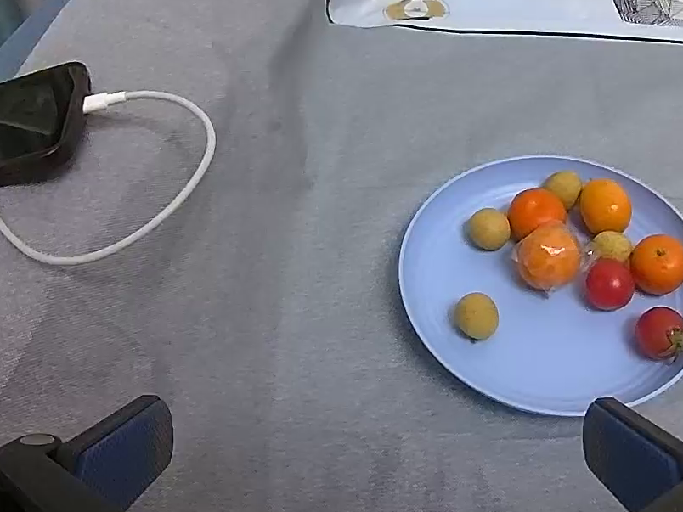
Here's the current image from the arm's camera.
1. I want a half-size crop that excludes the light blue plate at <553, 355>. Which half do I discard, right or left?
right
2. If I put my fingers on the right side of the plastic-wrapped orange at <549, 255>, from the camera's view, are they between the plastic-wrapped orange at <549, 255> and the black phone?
no
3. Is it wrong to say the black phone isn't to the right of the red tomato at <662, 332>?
no
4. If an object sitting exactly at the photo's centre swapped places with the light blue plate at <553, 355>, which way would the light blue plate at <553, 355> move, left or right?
left
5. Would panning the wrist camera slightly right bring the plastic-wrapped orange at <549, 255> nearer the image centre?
yes
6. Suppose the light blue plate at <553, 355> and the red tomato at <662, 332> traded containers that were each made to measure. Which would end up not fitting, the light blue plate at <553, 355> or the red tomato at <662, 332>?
the light blue plate
